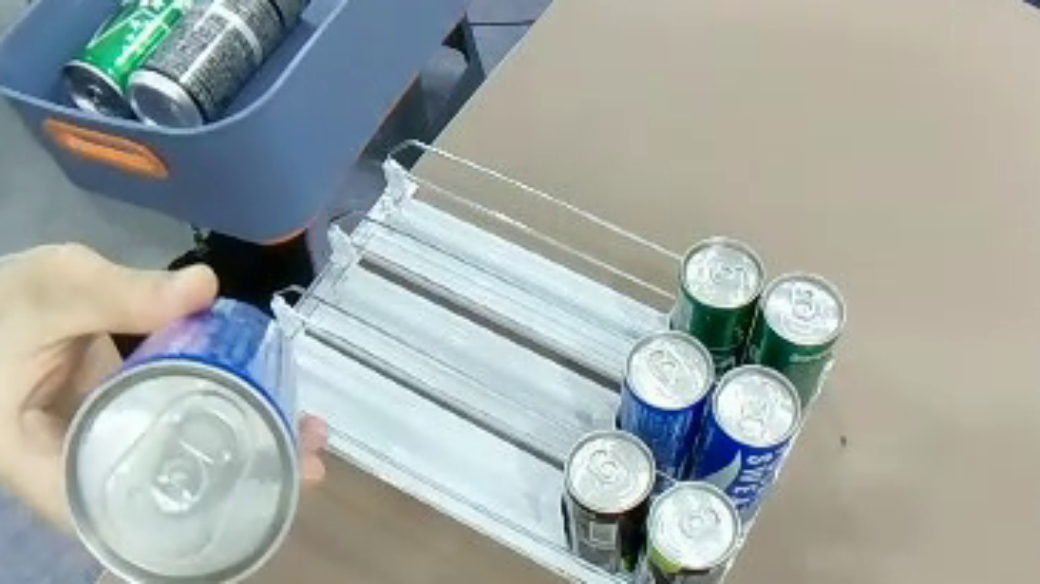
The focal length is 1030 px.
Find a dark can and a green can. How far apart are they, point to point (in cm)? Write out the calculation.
Dark can: at (611, 462), depth ≈ 58.2 cm
Green can: at (719, 274), depth ≈ 61.2 cm
Difference in the image plane ≈ 13.3 cm
Depth difference = 61.2 - 58.2 = 3.0 cm
Total distance = √(difference in the image plane² + depth difference²) = √(13.3² + 3.0²) = 13.6 cm
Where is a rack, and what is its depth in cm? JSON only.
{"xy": [465, 331], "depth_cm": 75.5}
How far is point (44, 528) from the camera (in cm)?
165.5
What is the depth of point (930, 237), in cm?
79.2
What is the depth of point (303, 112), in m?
0.489
